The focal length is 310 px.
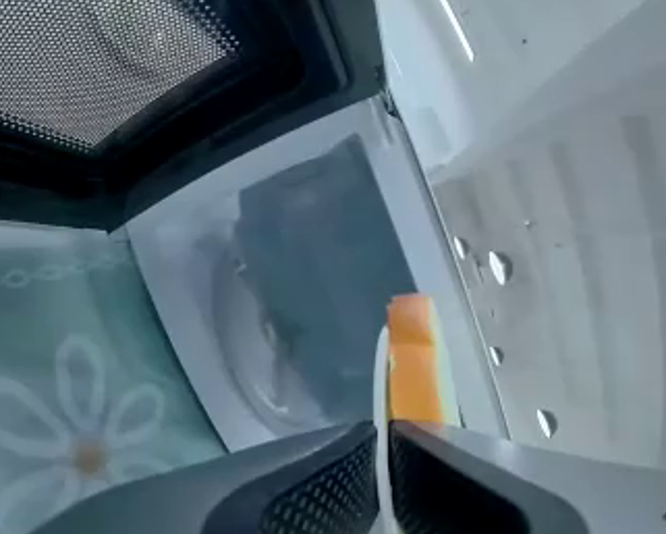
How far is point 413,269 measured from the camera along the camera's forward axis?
0.20 metres

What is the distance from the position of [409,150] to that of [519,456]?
0.589 feet

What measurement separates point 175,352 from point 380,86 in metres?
0.28

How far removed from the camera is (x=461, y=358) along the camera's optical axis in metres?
0.20

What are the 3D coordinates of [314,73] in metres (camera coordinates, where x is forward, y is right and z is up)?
(0.153, -0.012, 0.102)

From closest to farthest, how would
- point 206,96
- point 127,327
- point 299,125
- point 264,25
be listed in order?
point 264,25 < point 206,96 < point 299,125 < point 127,327

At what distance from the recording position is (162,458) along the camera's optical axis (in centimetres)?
21.6

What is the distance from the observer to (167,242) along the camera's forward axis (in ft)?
0.83

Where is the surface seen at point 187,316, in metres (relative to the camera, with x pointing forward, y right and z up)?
(0.254, -0.122, -0.041)

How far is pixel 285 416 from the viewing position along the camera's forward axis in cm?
30.9

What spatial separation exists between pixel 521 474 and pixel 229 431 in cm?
26.5

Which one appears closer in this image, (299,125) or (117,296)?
(299,125)

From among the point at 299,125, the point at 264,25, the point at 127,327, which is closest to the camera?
the point at 264,25

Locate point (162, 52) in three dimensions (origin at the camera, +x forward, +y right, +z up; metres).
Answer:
(0.133, -0.087, 0.105)

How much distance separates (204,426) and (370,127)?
292 mm

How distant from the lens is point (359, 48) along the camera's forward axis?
14.2 centimetres

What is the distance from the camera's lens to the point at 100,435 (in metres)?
0.18

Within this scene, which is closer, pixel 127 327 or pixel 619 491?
pixel 619 491

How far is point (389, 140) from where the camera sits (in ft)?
0.64

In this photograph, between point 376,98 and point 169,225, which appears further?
point 169,225

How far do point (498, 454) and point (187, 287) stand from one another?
0.830ft

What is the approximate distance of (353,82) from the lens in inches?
6.60

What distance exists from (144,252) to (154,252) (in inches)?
0.43
